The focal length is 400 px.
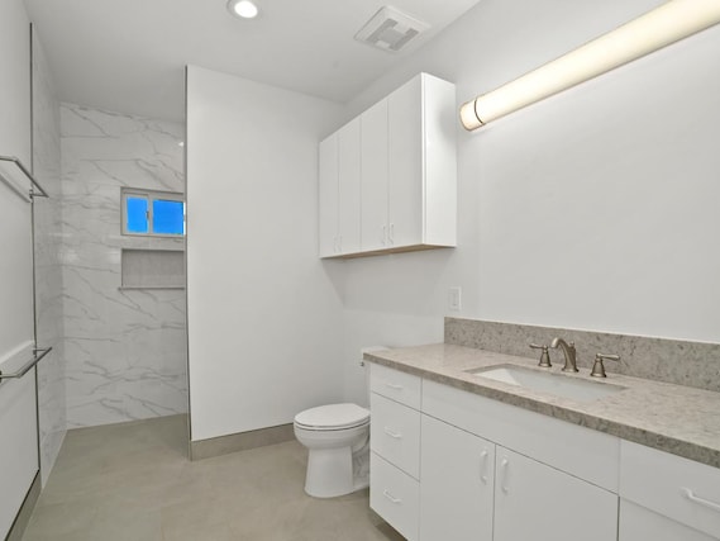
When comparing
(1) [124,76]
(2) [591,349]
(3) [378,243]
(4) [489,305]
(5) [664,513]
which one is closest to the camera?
(5) [664,513]

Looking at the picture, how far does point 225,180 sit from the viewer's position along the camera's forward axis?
2.88m

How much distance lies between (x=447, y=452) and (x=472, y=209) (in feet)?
3.96

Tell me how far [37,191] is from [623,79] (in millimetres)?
3048

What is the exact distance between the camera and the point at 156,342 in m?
3.66

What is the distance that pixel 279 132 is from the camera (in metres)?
3.09

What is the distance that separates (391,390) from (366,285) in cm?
128

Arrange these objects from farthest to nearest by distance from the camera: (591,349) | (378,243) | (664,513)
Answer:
(378,243)
(591,349)
(664,513)

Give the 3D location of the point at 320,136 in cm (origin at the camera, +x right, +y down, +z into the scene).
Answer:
(-32, -109, 328)

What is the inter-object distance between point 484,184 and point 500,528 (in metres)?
1.50

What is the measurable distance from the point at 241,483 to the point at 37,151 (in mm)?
2304

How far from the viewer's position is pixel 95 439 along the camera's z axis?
3131 millimetres

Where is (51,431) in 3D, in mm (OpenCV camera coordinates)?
(-2012, 1047, 2644)

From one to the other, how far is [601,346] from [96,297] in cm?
368

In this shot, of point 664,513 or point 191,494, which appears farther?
point 191,494

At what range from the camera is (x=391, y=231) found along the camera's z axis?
233 cm

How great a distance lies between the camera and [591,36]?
1619mm

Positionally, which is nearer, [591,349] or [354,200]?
[591,349]

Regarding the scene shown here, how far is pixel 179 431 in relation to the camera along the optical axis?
330 centimetres

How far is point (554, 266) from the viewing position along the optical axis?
174 centimetres

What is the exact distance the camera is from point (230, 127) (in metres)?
2.89

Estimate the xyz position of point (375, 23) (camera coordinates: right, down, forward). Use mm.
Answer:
(85, -1374, 2241)

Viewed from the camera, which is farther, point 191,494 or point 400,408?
point 191,494
